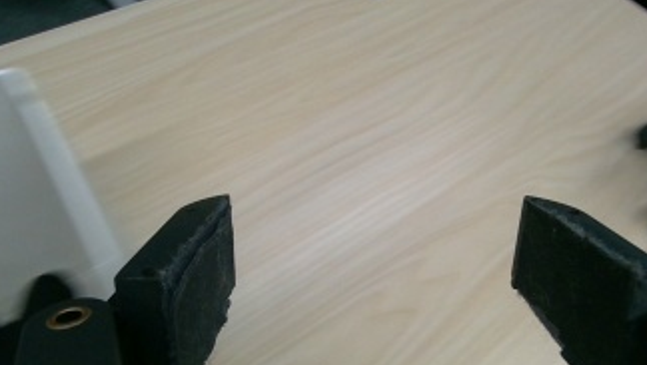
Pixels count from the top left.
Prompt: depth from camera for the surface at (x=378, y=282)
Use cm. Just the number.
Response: 28.4

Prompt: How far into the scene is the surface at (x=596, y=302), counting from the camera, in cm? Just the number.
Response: 7.3

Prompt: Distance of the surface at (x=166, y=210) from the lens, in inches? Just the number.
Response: 11.8

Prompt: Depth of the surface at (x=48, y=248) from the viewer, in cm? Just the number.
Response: 26.1

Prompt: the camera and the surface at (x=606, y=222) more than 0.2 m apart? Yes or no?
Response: Yes.

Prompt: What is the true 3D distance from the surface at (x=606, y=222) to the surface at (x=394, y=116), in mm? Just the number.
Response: 185

